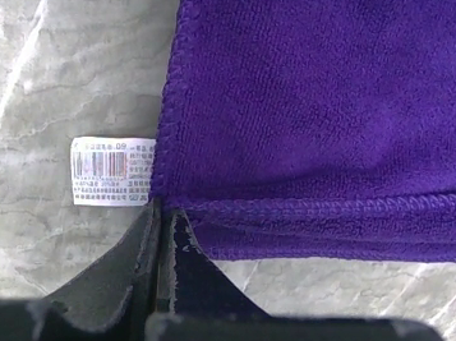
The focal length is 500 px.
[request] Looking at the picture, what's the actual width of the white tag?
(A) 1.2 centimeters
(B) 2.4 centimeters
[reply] B
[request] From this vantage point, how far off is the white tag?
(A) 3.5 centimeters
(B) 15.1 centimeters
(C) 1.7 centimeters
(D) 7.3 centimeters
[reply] B
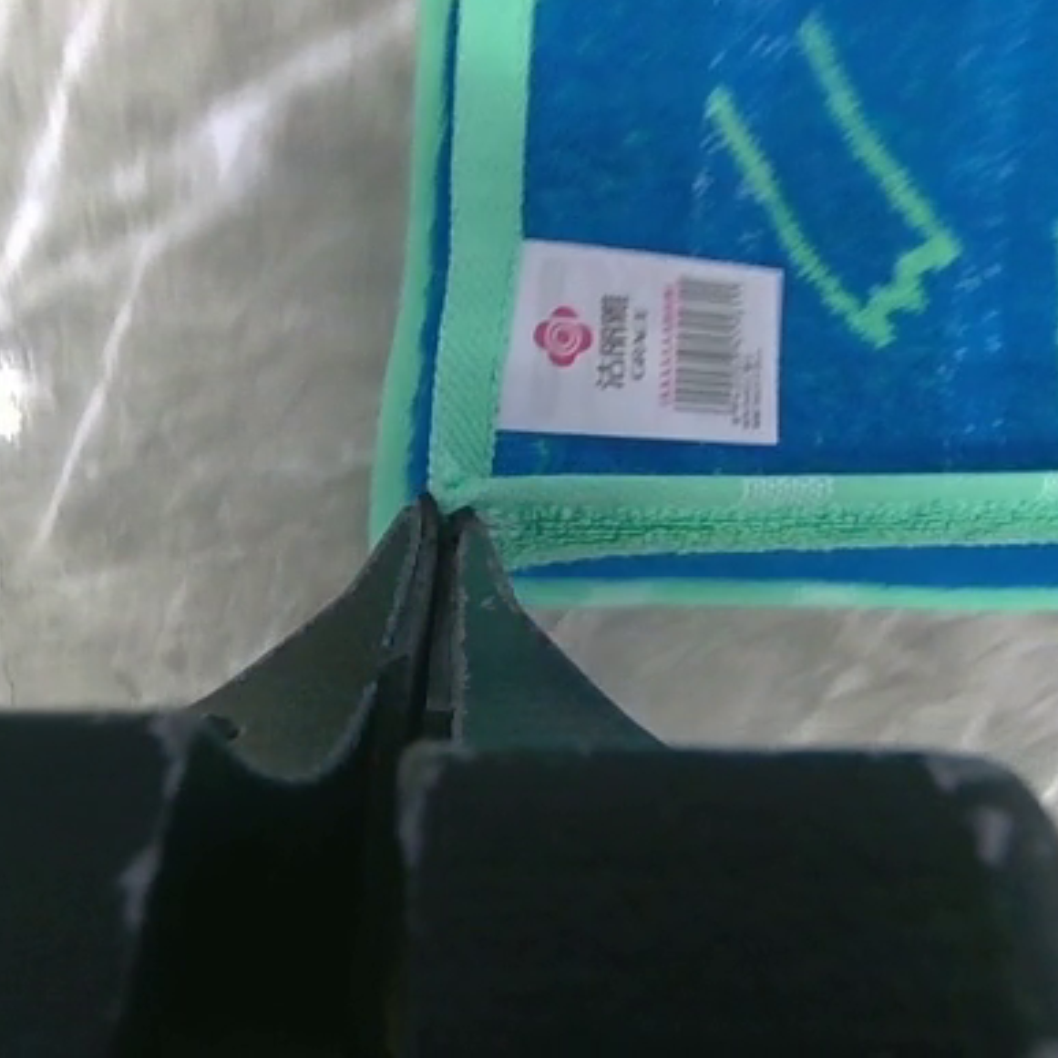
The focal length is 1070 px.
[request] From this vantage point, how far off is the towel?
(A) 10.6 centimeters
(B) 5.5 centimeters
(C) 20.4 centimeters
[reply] C
